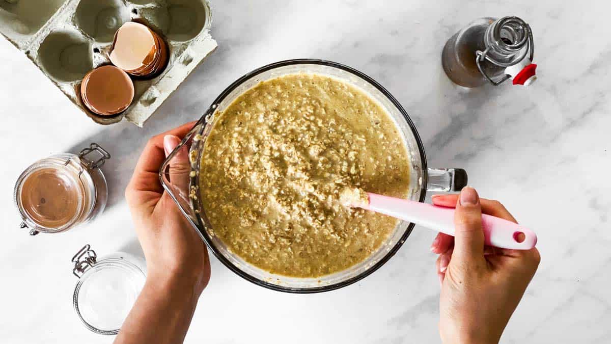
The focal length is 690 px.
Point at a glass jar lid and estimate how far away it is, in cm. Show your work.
Position in the image: (106, 289)
Endpoints: (99, 333), (112, 255)
Apparent span = √((112 − 99)² + (333 − 255)²) = 79 px
Real span ≈ 7.2 cm
Distance = focal length × real span / apparent span = 690 × 7.2 / 79 = 62.9 cm
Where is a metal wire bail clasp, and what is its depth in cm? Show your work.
Position in the image: (505, 45)
Endpoints: (482, 75), (525, 21)
Apparent span = √((525 − 482)² + (75 − 21)²) = 69 px
Real span ≈ 5.4 cm
Distance = focal length × real span / apparent span = 690 × 5.4 / 69 = 54.0 cm
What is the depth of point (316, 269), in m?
0.549
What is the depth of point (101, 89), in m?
0.593
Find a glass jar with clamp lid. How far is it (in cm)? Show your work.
Position in the image: (61, 191)
Endpoints: (21, 218), (109, 158)
Apparent span = √((109 − 21)² + (218 − 158)²) = 107 px
Real span ≈ 9.3 cm
Distance = focal length × real span / apparent span = 690 × 9.3 / 107 = 60.0 cm
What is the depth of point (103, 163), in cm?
61.3
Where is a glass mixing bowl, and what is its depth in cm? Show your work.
Position in the image: (259, 276)
Endpoints: (162, 181), (460, 169)
Apparent span = √((460 − 162)² + (181 − 169)²) = 298 px
Real span ≈ 23.5 cm
Distance = focal length × real span / apparent span = 690 × 23.5 / 298 = 54.4 cm
